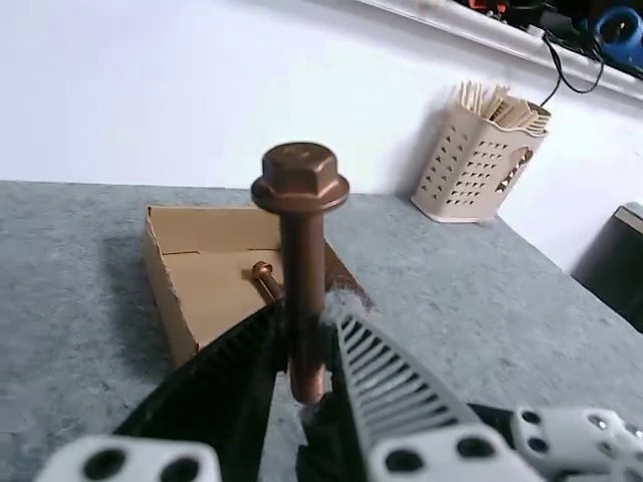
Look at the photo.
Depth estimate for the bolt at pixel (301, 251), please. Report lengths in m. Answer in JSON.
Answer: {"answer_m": 0.100}
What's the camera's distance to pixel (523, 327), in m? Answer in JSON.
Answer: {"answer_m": 0.514}
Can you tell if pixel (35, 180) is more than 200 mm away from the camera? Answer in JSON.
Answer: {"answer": true}
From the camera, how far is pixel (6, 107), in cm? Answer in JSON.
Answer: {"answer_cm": 39.2}
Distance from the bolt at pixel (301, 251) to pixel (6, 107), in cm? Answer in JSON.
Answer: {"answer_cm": 41.4}
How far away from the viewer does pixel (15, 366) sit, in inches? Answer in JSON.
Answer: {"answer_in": 11.2}
